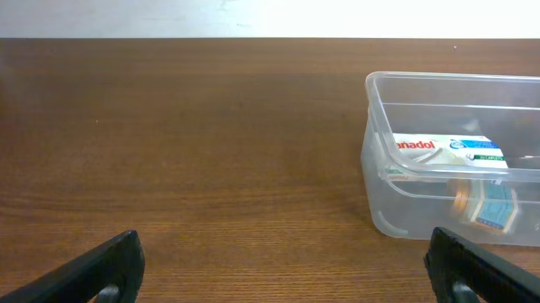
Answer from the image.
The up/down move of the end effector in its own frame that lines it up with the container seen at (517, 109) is 1.4 inches down.
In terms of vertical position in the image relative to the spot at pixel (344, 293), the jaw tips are further up.
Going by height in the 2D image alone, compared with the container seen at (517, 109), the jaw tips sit lower.
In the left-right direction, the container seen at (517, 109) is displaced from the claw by 9.7 inches right.
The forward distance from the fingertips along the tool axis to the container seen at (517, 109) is 8.8 inches.
